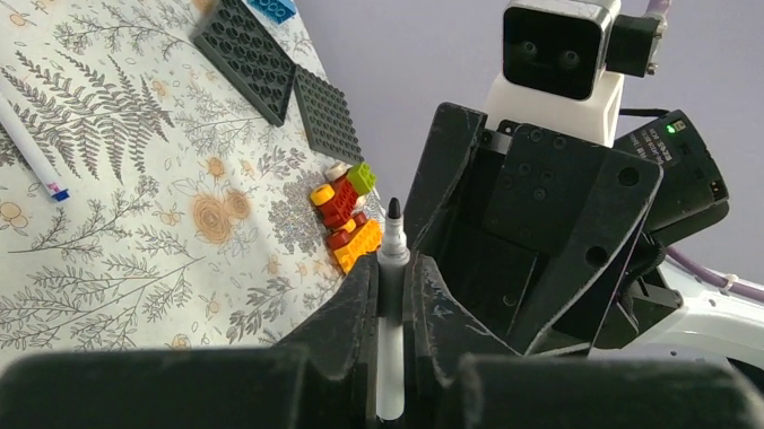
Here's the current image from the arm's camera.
- What is the Euclidean distance from the gripper fingertips to the toy bricks @ (348,213)? (Unit: centimetres)
- 43.1 cm.
- Teleop check — nudging the hand 20 cm forward, would it still be short of the floral cloth @ (93,246)? Reply YES or NO.
- NO.
- Suppose you drive the end effector forward by 30 cm. Would you still come up short of the blue-capped pen @ (8,116)? Reply YES or NO.
- NO.
- Determine the left-right offset of the floral cloth @ (93,246) from the fingertips. (Unit: centimetres)
- Left: 19.6 cm.
- left or right of the gripper, the blue-capped pen @ (8,116)?
- Left.
